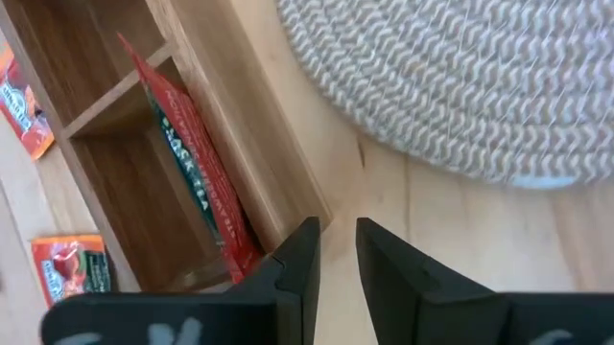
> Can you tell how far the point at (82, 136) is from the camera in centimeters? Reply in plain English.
From where the picture was taken, the point at (82, 136) is about 12.5 cm away.
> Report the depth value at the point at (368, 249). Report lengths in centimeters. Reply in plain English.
The camera's distance to the point at (368, 249) comes out to 8.8 cm.
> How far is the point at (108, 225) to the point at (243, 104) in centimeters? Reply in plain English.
A string stretched from the point at (108, 225) to the point at (243, 104) would measure 7.1 cm.
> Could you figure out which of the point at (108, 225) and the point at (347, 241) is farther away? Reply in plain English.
Looking at the point at (108, 225) and the point at (347, 241), the one further back is the point at (347, 241).
